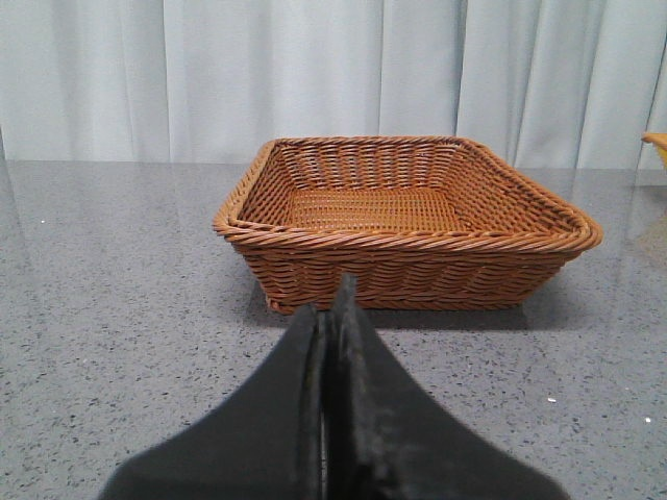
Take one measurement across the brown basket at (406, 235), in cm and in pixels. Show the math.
True size ~ 23.8 cm
Opposite edges: (214, 228), (591, 218)
Size in the image = sqrt((591 - 214)**2 + (228 - 218)**2) = 377 px
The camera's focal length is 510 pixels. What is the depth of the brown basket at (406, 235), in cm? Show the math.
Distance = focal length * true size / size in the image = 510 * 23.8 / 377 = 32.2 cm
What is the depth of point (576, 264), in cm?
43.0
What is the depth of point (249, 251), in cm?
30.2
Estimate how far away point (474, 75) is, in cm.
73.5
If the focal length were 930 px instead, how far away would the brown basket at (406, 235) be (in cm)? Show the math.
Distance = focal length * true size / size in the image = 930 * 23.8 / 377 = 58.7 cm
